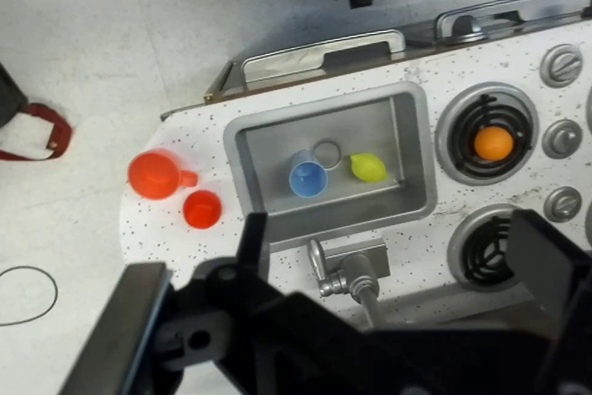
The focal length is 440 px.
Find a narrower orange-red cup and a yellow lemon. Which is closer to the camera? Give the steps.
Narrower orange-red cup: at (202, 209), depth ≈ 52.7 cm
Yellow lemon: at (367, 167), depth ≈ 59.3 cm
Comparison: 52.7 < 59.3
Closer: narrower orange-red cup
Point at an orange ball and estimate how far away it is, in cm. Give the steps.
Position in the image: (494, 143)
Edges: (489, 161), (498, 127)
Apparent size = √((498 - 489)² + (161 - 127)²) = 35 px
True size ≈ 4.1 cm
Depth = focal length × true size / apparent size = 440 × 4.1 / 35 = 51.5 cm
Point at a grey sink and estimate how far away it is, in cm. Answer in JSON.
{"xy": [426, 141], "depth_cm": 55.1}
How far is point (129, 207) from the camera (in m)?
0.551
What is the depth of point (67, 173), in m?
1.067
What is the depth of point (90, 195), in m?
1.090
